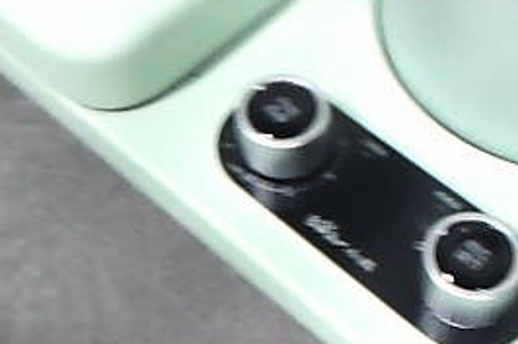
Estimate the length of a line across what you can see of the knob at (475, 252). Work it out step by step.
Actual span ~ 3.8 cm
Endpoints: (475, 212), (475, 327)
Apparent span = 327 - 212 = 115 px
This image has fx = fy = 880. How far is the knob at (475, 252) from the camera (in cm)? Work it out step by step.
Depth = focal length * actual span / apparent span = 880 * 3.8 / 115 = 29.1 cm
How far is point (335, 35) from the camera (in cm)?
35.7
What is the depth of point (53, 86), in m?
0.34
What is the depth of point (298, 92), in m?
0.31
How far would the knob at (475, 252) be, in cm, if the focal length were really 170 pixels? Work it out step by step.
Depth = focal length * actual span / apparent span = 170 * 3.8 / 115 = 5.6 cm
